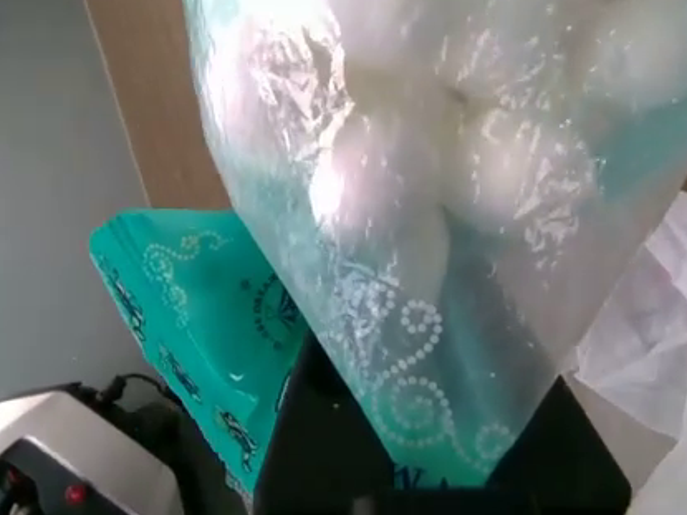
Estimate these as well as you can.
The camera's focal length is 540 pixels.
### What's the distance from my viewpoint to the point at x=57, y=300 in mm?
~1110 millimetres

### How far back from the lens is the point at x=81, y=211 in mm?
~1132 millimetres

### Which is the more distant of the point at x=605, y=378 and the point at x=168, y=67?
the point at x=168, y=67

